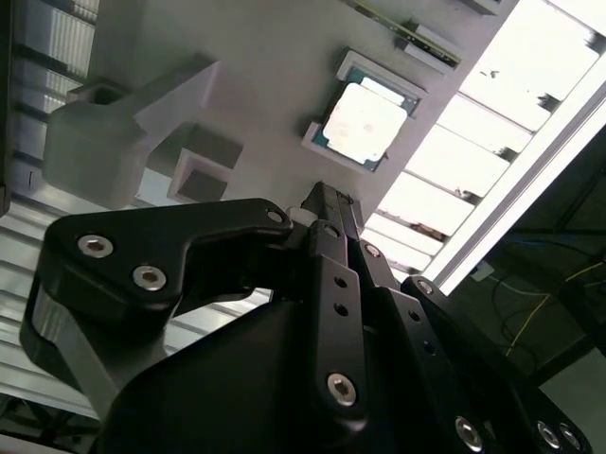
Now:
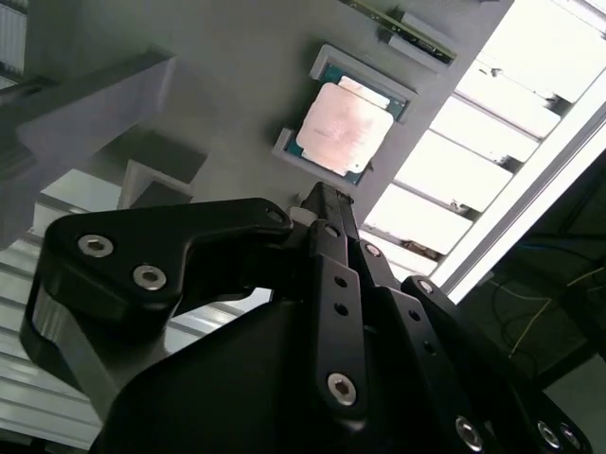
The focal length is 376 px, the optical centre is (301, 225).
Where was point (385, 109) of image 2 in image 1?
[400, 105]
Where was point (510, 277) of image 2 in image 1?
[510, 272]
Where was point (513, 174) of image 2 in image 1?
[510, 163]
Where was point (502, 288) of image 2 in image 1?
[502, 284]
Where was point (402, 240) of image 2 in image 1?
[411, 223]
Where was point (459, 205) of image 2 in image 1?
[462, 192]
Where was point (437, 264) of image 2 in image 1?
[443, 245]
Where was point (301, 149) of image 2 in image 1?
[327, 140]
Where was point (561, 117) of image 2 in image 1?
[551, 113]
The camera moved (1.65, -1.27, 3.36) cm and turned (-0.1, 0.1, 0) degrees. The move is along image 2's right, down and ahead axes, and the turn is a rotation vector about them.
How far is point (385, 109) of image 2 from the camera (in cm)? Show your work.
In image 1: (400, 105)
Lens distortion: small
Corrected for the turn = (400, 105) rotated by (0.1, -0.1, 0) degrees = (399, 104)
Shift in x = 399 − 385 = 14 px
Pixels from centre = 399 − 301 = 98 px
Depth = (focal length × move right − pixels from centre × move ahead) ÷ shift = (376 × 1.65 − 98 × 3.36) ÷ 14 = (620.4 − 329.28) ÷ 14 = 291.12 ÷ 14 = 20.8 cm
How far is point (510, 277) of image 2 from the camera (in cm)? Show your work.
In image 1: (510, 272)
Lens distortion: small
Corrected for the turn = (510, 272) rotated by (0.1, -0.1, 0) degrees = (509, 271)
Shift in y = 271 − 277 = -6 px, too small to triangulate
Estimated depth ≈ 128.7 cm
